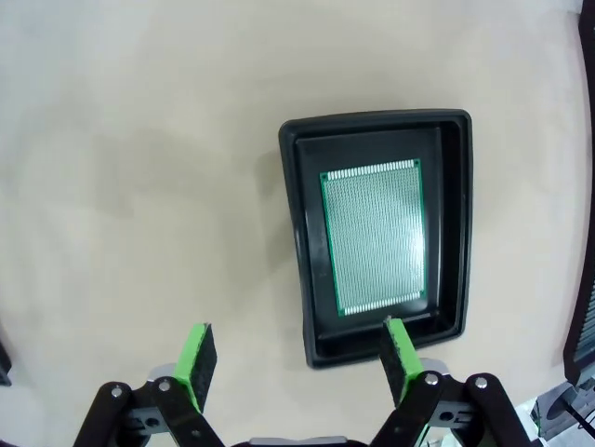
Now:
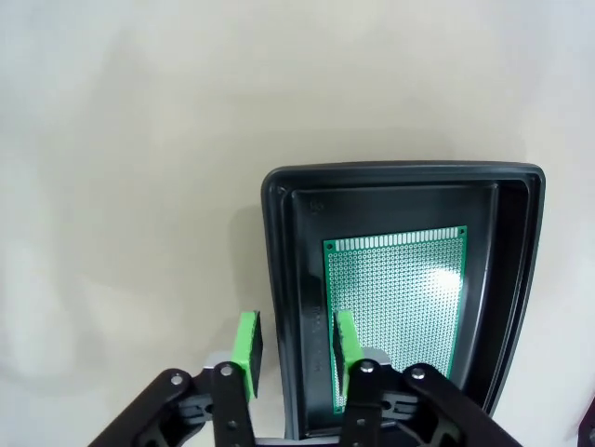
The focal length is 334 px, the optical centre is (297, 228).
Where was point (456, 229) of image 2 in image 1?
[412, 161]
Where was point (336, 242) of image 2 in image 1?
[328, 173]
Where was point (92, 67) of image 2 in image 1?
[149, 61]
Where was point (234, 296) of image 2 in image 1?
[259, 217]
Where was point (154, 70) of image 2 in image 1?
[198, 62]
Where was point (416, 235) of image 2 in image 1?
[383, 166]
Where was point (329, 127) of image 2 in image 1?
[318, 96]
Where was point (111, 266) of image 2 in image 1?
[165, 204]
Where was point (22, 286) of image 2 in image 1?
[83, 233]
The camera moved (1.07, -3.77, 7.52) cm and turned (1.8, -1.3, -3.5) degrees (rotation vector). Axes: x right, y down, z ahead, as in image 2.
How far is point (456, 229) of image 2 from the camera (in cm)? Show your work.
Match in image 1: (412, 161)
Lens distortion: too large to triangulate
Depth by eye ~ 16.8 cm
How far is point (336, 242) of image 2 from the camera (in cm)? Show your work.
Match in image 1: (328, 173)
Lens distortion: small
With the camera's turn undone = (328, 173) rotated by (-1.8, 1.3, 3.5) degrees = (338, 186)
Parallax in y = 186 - 242 = -56 px
Pixels from centre = 186 - 228 = -42 px
Depth = (focal length * move down - pixels from centre * move ahead) / parallax = (334 * (-3.77) - (-42) * 7.52) / (-56) = (-1259.18 - (-315.84)) / (-56) = -943.34 / (-56) = 16.8 cm
